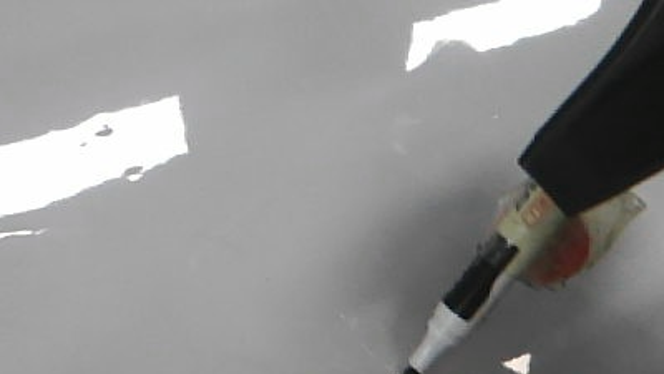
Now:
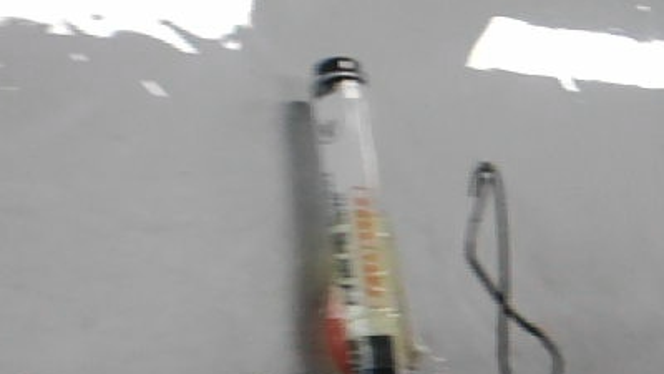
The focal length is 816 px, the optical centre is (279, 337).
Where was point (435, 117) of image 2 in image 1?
[313, 359]
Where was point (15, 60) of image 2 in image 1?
out of view
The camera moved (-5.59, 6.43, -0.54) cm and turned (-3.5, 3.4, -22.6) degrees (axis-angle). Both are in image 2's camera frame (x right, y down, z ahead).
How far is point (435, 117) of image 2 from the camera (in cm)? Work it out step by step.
Same point in image 1: (313, 359)
Lens distortion: small
With the camera's turn undone = (313, 359) rotated by (3.5, -3.4, 22.6) degrees = (264, 312)
Shift in y = 312 − 117 = 195 px
Pixels from centre = 312 − 337 = -25 px
Depth = (focal length × move down − pixels from centre × move ahead) / shift = (816 × 6.43 − (-25) × (-0.54)) / 195 = (5246.88 − 13.5) / 195 = 5233.38 / 195 = 26.8 cm
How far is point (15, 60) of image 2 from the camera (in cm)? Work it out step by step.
Same point in image 1: out of view, so can't triangulate
Depth ≈ 19.6 cm
